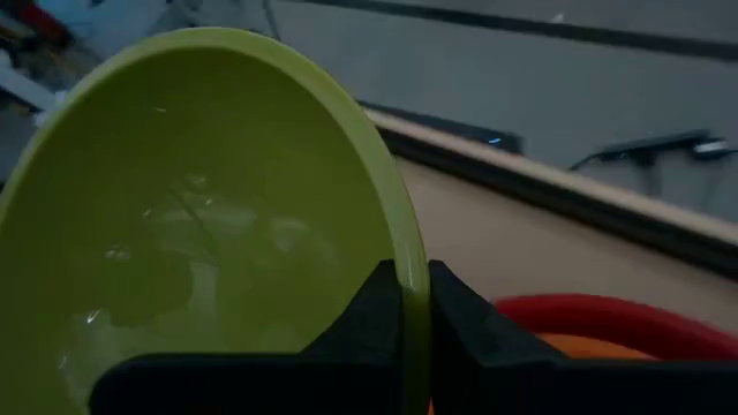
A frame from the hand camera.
Query: How far back from the lens is the spot at pixel (467, 197)?
A. 340 mm
B. 205 mm
Result: A.
Query: The spot at pixel (126, 345) is further than the spot at pixel (389, 171) by how much?
A. 72 mm
B. 137 mm
C. 260 mm
D. 495 mm
Result: A.
Query: What's the 3D distance the spot at pixel (197, 312) to the spot at pixel (287, 251)?
A. 36 mm
B. 52 mm
C. 77 mm
Result: B.
Query: What depth would a depth sensor at the camera report for the spot at pixel (142, 236)?
A. 40 mm
B. 83 mm
C. 170 mm
D. 349 mm
Result: C.
Query: Is the spot at pixel (287, 251) in excess of 70 mm from the lens?
A. No
B. Yes
Result: B.
Query: How far off is the spot at pixel (113, 115) from whoever took this picture?
A. 150 mm
B. 98 mm
C. 231 mm
Result: A.
